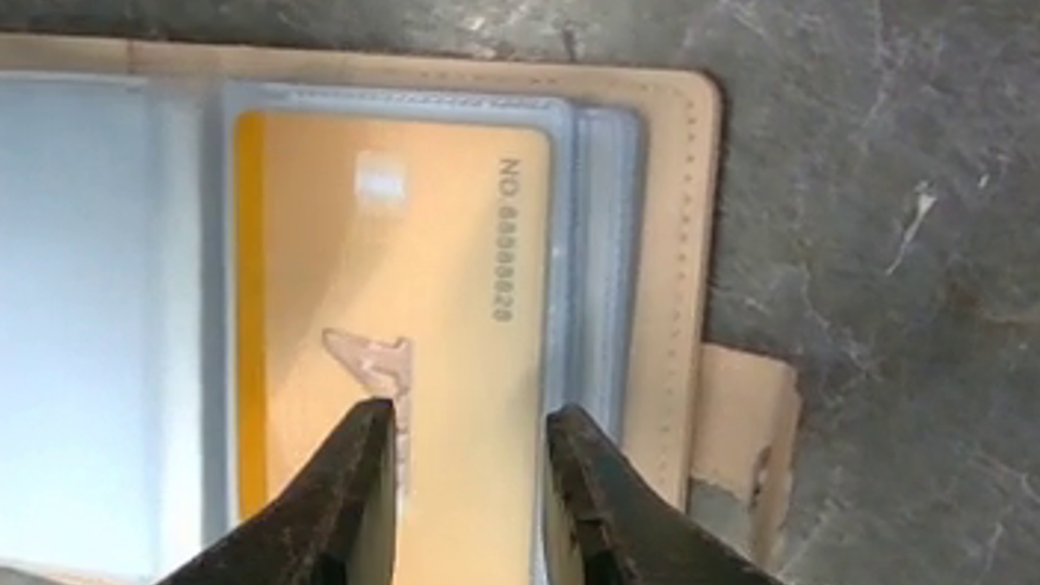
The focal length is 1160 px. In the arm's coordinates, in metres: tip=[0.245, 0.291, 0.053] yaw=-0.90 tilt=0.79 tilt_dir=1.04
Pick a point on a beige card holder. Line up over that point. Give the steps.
Beige card holder: at (701, 394)
Spot straight below the gripper: (544, 372)
Error right in the picture ≈ 0.024 m
Error up in the picture ≈ -0.002 m
Picture right, in the arm's axes = (cos(yaw), sin(yaw)) = (cos(-0.90), sin(-0.90)) = (0.622, -0.783)
Picture up, in the arm's axes = (-sin(yaw), cos(yaw)) = (0.783, 0.622)
Move = error right × picture right + error up × picture up = 0.024 × (0.622, -0.783) + (-0.002) × (0.783, 0.622) = (0.013, -0.020) m
New position = tip + move = (0.245, 0.291) + (0.013, -0.020) = (0.258, 0.271) m
Length of the move = √(0.013² + (-0.020)²) = 0.024 m
Lined up before moving (within 0.02 m)? 0.024 ≥ 0.02, so no
